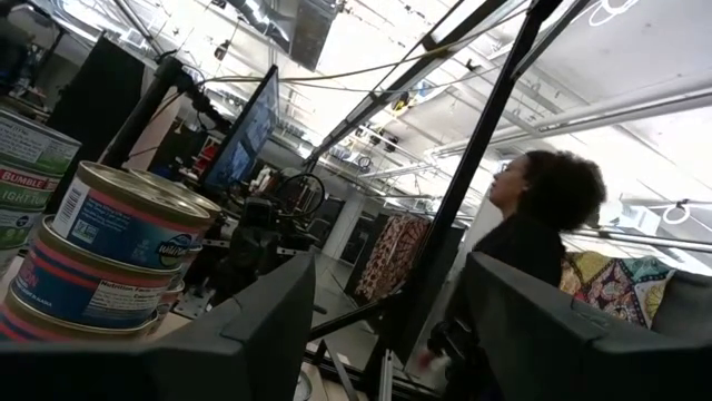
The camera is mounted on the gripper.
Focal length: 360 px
Input: Which way to the green-labelled tin at pixel (40,149) from the tool tip, left or right?
Output: left
Input: If the end effector travels 28 cm straight along where it's pointed, does it stop short of the green-labelled tin at pixel (40,149)? Write 1 for yes and 0 for no.
Output: 0
